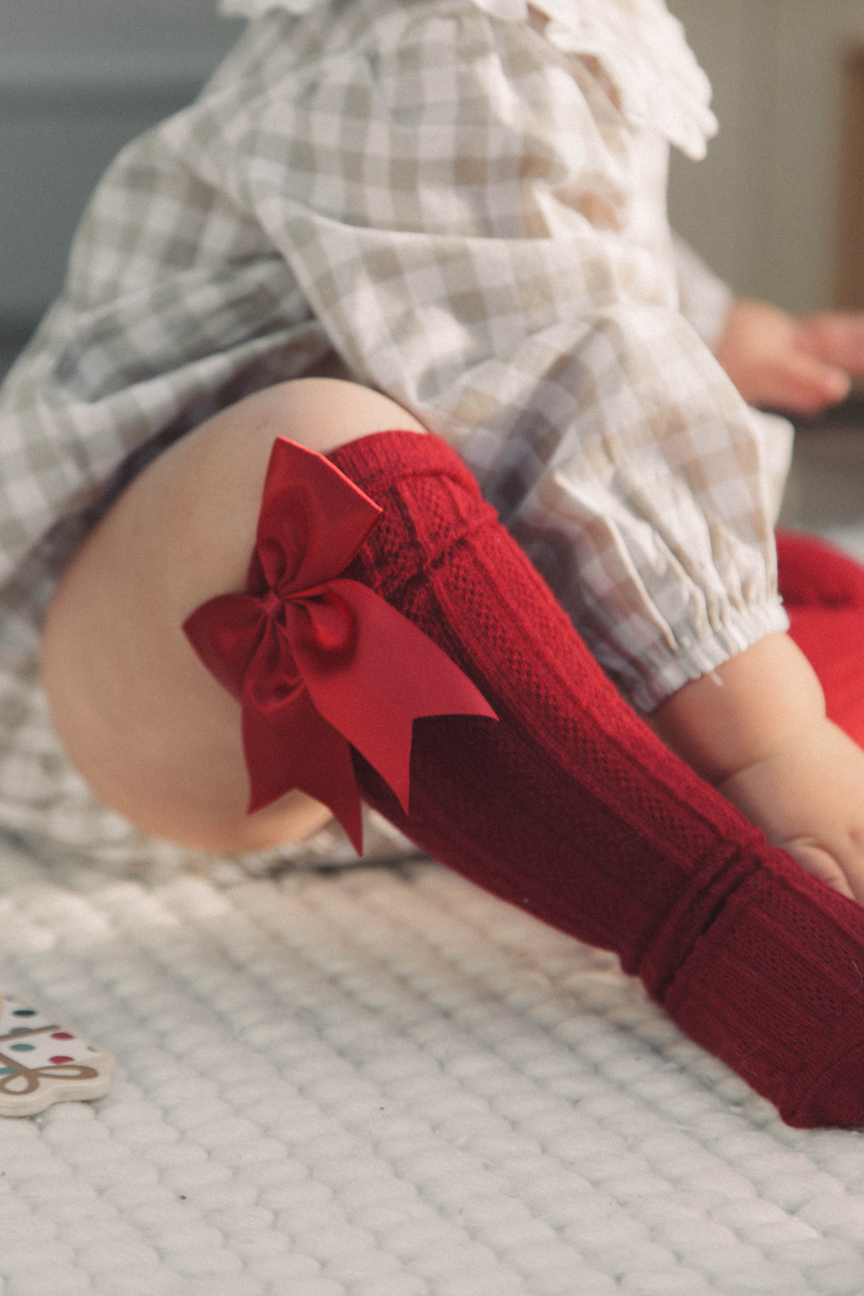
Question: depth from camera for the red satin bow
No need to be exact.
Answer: 44 cm

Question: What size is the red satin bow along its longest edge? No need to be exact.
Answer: 9 cm

